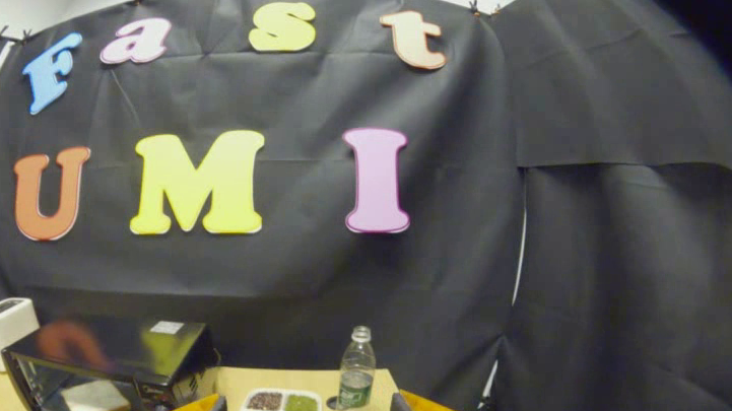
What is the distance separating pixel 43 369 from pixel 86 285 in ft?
1.198

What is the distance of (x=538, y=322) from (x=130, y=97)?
1.335 m

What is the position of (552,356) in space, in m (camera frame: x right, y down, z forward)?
(0.535, 0.410, 0.683)

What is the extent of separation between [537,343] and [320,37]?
1.157 meters

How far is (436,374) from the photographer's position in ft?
2.771

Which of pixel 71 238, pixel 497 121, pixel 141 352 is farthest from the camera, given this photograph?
pixel 497 121

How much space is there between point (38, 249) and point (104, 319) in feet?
1.449

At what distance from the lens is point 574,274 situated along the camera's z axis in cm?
68.7

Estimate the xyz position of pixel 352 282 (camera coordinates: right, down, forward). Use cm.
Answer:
(-3.1, 21.9, 79.5)

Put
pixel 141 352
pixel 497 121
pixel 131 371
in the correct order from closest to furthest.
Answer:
1. pixel 131 371
2. pixel 141 352
3. pixel 497 121

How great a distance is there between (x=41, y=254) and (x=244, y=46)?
89.9cm

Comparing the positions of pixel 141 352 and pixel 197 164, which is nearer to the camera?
pixel 141 352

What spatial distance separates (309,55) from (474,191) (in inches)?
24.70

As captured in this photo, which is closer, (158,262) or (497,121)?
(158,262)

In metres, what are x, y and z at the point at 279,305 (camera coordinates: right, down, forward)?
(-0.210, 0.278, 0.742)

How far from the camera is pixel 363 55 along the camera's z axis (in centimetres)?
85.4

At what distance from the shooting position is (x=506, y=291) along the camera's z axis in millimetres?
875

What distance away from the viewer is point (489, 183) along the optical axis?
0.896 metres

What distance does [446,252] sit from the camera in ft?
2.850

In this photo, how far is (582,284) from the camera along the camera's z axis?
65.6 centimetres

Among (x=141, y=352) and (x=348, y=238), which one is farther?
(x=348, y=238)

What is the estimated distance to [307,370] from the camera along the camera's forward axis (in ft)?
2.344

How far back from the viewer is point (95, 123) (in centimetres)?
65.1
